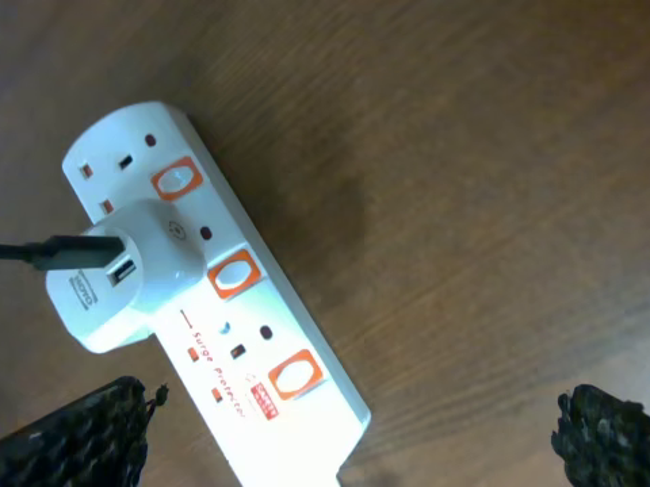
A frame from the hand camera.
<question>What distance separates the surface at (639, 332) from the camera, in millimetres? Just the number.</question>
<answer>173</answer>
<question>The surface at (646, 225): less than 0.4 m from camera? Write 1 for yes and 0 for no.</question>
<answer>1</answer>
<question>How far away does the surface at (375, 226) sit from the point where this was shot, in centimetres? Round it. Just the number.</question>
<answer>21</answer>
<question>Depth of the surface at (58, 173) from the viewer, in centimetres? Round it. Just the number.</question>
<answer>28</answer>
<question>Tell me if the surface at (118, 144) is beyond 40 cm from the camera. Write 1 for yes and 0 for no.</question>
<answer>0</answer>
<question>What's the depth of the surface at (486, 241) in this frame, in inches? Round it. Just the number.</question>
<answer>8</answer>
